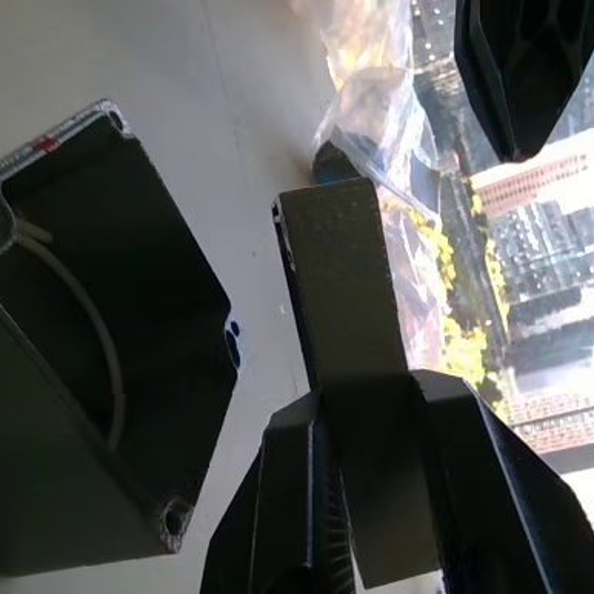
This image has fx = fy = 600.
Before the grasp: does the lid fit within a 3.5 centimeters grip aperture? yes
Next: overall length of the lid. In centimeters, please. I make the lid about 6.5 centimeters.
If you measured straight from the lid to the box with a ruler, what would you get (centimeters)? It's about 8.1 centimeters.
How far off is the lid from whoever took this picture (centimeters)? Roughly 9.4 centimeters from the viewpoint.
